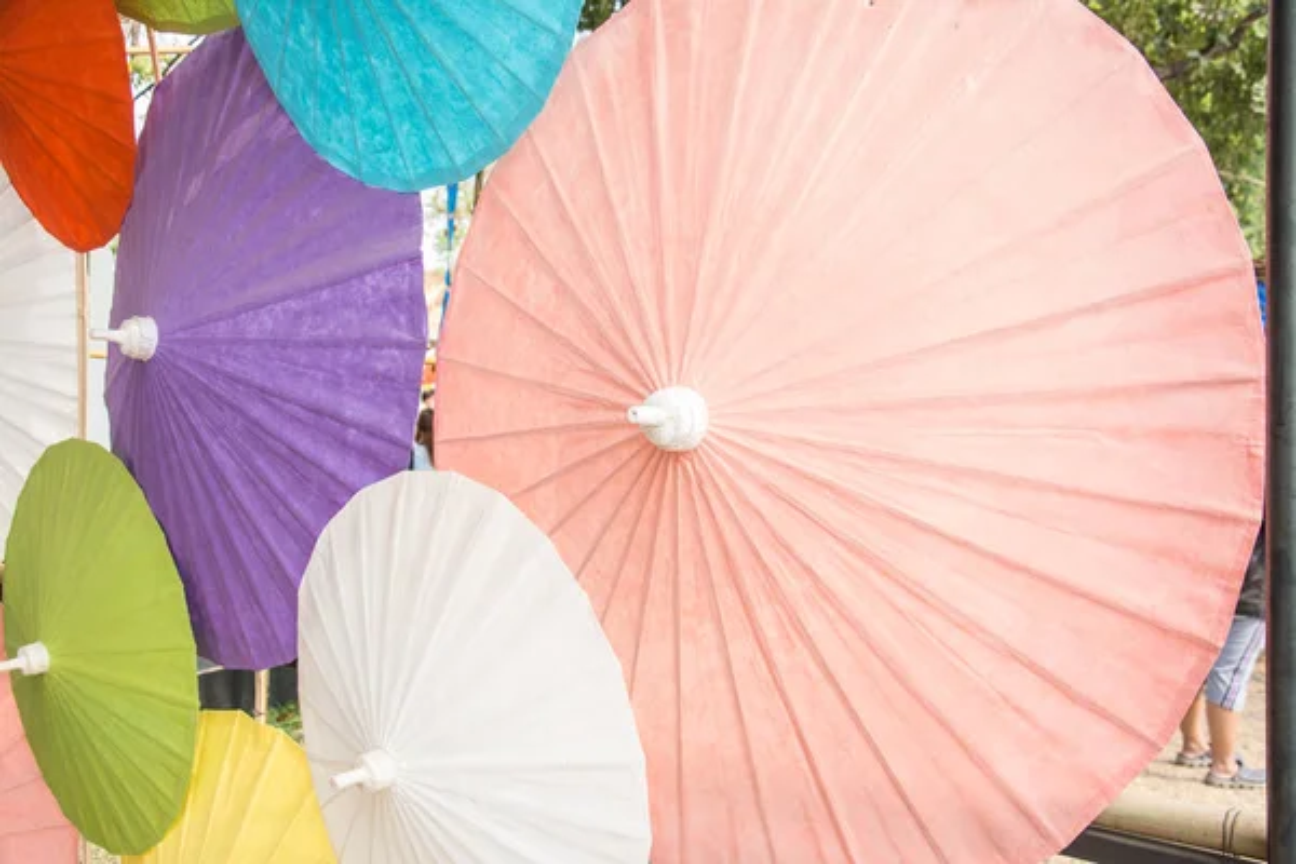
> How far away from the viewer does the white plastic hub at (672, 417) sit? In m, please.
1.956
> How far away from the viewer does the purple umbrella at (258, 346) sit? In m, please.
2.414
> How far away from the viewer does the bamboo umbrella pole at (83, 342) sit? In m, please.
2.843
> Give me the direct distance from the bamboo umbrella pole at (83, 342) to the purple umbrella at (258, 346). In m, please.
0.536
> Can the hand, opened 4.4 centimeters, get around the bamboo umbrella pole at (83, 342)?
yes
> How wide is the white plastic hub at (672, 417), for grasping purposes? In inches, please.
2.3
